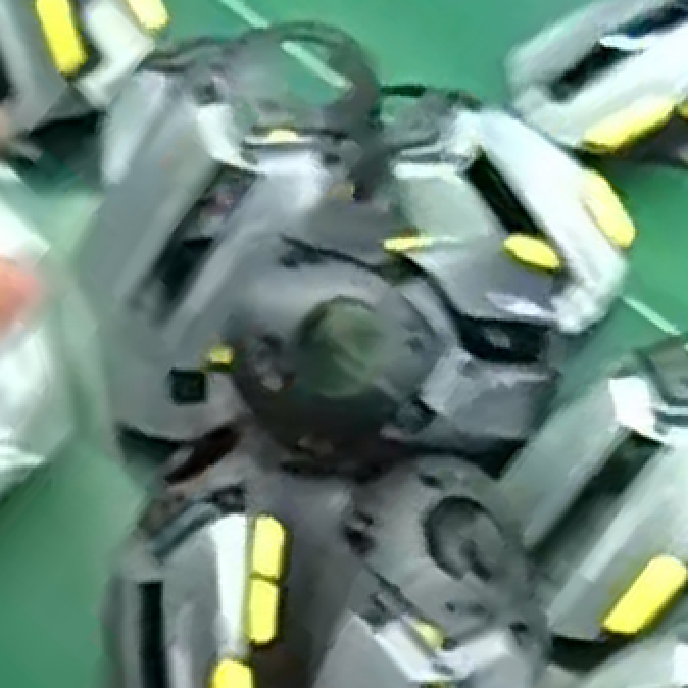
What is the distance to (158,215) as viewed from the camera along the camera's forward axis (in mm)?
488

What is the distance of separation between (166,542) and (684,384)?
0.16 metres

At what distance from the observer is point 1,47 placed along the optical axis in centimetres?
55.3

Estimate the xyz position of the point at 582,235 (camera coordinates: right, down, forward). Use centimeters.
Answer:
(7.7, -3.5, 53.0)

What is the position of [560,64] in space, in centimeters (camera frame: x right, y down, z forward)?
(7.5, -9.7, 57.6)

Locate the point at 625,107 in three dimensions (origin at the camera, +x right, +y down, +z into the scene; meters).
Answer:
(0.095, -0.079, 0.557)

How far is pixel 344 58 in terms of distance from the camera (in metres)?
0.51

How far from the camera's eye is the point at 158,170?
490 millimetres

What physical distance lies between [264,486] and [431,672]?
0.07 meters

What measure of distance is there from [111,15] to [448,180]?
0.463ft

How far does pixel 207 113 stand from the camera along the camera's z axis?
48.4 centimetres

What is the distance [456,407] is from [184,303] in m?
0.09

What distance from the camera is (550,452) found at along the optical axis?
1.611 feet

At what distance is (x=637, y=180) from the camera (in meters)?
0.57

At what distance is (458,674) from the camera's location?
432mm

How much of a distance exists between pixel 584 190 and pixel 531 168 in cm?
1.9

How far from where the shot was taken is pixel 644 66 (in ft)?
1.84
